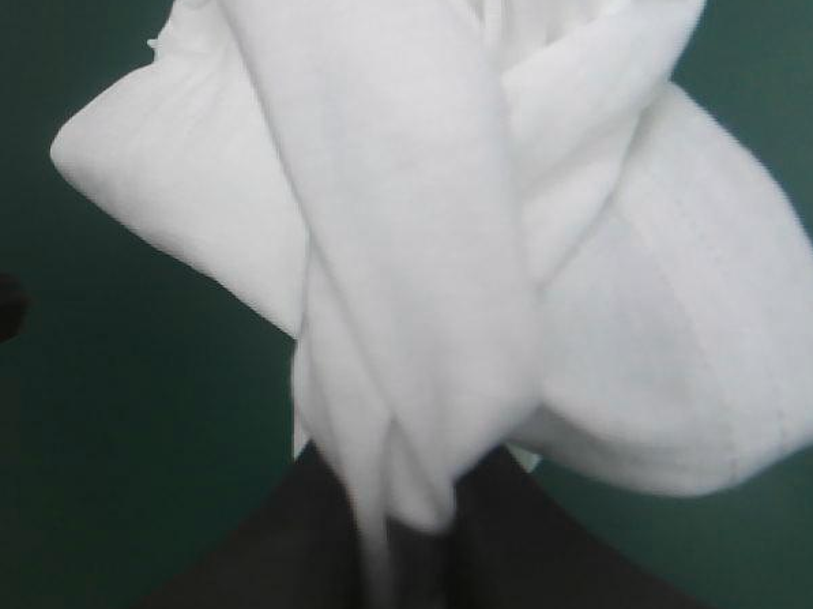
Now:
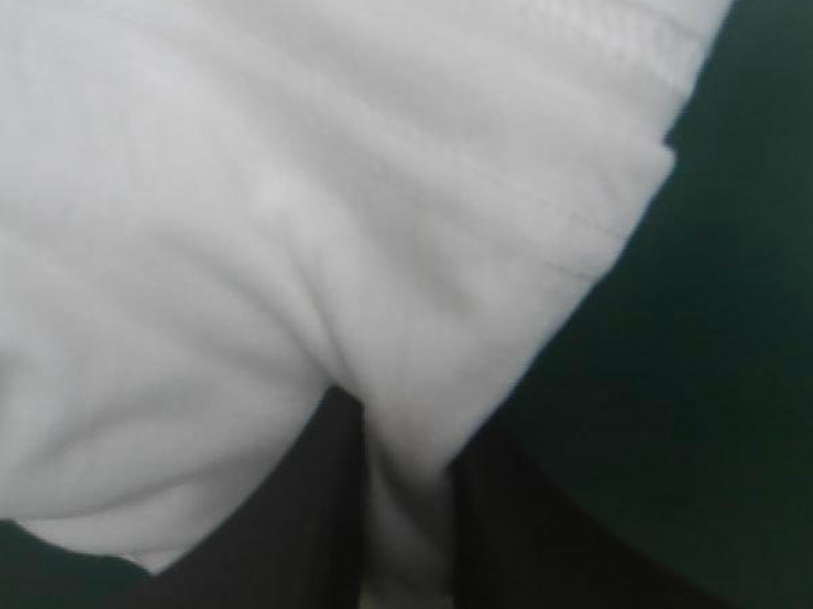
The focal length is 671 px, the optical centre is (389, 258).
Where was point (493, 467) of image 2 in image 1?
on the gripper
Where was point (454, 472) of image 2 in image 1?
on the gripper
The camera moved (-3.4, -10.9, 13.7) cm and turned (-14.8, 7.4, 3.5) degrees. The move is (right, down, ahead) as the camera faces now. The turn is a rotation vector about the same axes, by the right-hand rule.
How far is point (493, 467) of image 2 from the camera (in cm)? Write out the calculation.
In image 1: it moves with the camera, so can't triangulate
Depth ≈ 8.9 cm
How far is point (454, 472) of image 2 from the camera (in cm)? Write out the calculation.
In image 1: it moves with the camera, so can't triangulate
Depth ≈ 9.6 cm
